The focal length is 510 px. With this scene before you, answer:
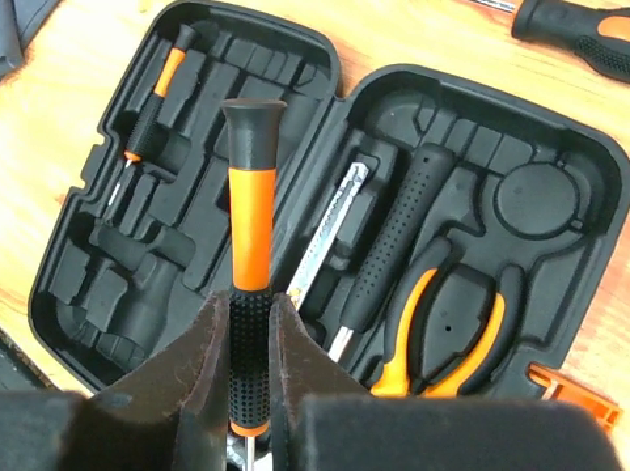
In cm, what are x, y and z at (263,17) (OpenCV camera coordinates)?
(-3.0, -12.8, 29.8)

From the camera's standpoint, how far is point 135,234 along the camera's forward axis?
0.324 metres

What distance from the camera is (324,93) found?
0.307m

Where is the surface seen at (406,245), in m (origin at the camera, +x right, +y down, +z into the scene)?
(0.047, 0.005, 0.269)

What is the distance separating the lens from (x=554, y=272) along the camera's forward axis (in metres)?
0.240

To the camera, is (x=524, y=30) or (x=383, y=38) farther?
(x=383, y=38)

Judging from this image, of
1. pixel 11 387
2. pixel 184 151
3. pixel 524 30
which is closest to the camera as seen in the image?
pixel 524 30

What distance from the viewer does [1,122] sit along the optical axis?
411mm

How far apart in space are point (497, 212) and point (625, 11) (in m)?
0.107

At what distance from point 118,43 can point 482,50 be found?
0.857 feet

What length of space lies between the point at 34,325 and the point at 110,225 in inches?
3.41

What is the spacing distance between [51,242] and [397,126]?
0.238 metres

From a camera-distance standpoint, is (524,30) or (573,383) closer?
(573,383)

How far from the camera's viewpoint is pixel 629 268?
0.835 feet

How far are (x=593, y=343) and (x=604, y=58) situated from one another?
136mm

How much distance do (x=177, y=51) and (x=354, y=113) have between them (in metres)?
0.131

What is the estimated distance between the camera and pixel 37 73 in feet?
1.322

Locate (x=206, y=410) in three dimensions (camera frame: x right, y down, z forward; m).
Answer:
(-0.018, 0.029, 0.082)

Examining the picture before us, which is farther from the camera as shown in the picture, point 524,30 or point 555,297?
point 524,30

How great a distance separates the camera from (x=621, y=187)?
0.754 feet

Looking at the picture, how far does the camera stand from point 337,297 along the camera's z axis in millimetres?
286

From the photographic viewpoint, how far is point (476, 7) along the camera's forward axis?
0.293 m

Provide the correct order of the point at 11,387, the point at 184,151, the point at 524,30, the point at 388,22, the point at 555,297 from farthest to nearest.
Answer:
the point at 11,387 > the point at 184,151 > the point at 388,22 > the point at 524,30 > the point at 555,297
